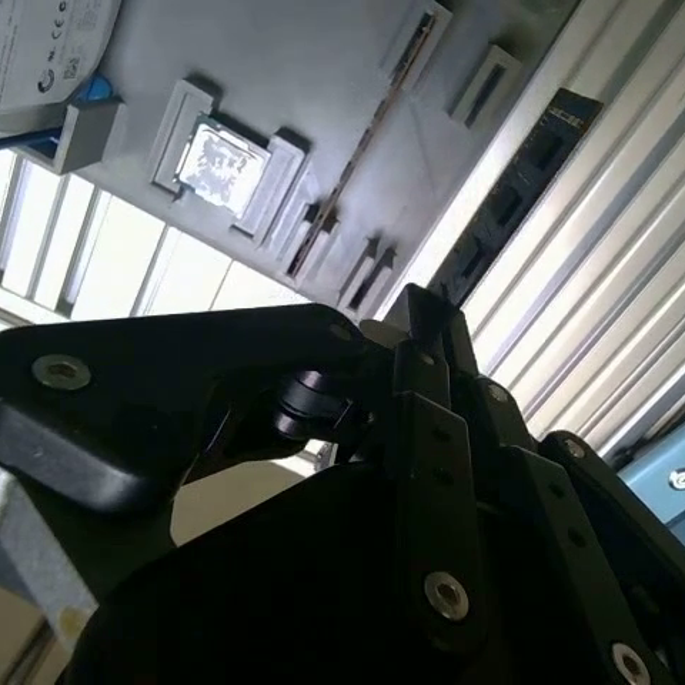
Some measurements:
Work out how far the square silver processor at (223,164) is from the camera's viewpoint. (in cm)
Somewhere near 27.0 cm.
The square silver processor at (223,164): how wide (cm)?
The square silver processor at (223,164): about 3.6 cm.
